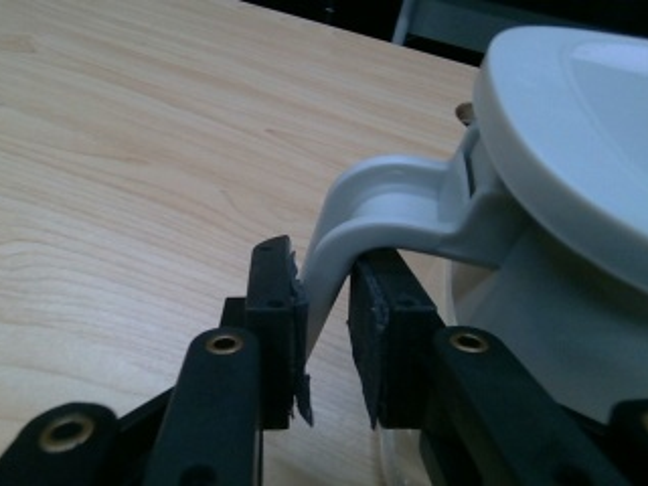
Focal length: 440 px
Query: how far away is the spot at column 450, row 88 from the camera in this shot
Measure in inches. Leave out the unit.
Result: 13.2
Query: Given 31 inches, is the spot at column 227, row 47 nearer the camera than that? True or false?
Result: True.
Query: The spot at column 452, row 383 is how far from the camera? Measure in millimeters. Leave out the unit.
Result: 65
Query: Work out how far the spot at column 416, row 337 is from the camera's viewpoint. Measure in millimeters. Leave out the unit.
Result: 77
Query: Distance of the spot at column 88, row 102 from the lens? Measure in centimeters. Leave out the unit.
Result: 25.0
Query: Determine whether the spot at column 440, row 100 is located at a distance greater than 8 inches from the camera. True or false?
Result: True.
